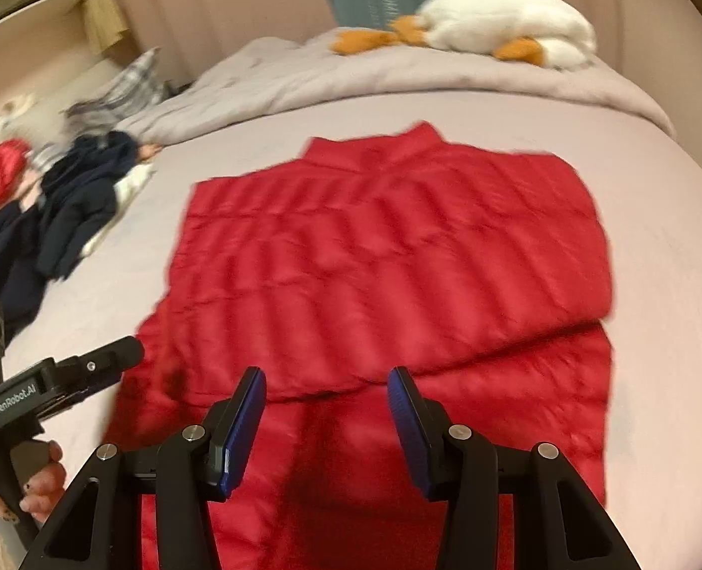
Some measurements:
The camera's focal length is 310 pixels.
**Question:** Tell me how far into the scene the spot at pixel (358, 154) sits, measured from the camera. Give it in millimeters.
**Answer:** 362

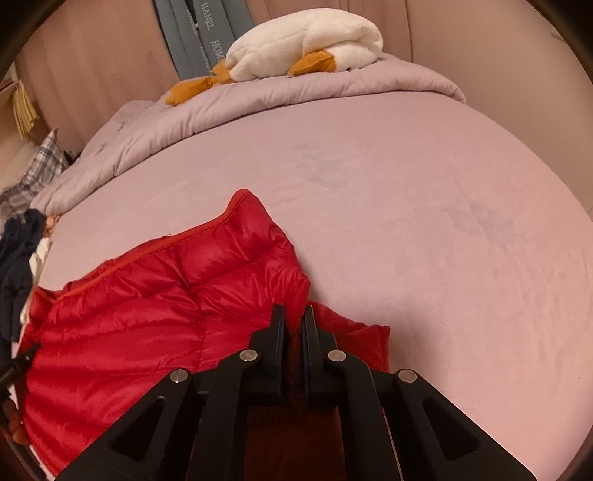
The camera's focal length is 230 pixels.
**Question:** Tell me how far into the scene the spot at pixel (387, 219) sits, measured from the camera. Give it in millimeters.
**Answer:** 209

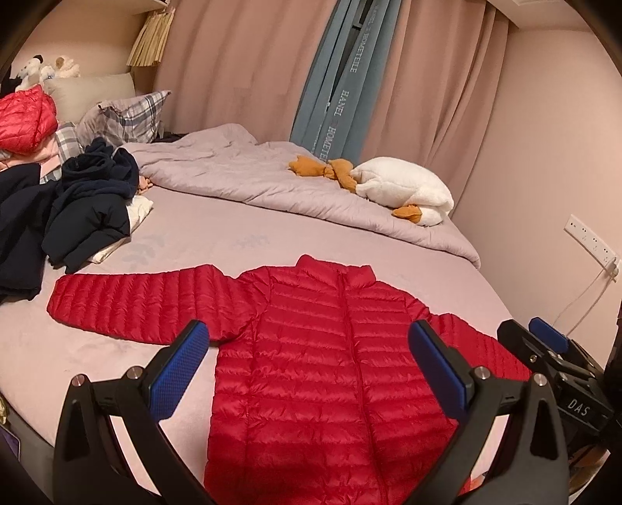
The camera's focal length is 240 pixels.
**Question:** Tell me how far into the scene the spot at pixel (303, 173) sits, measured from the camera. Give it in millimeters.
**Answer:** 1027

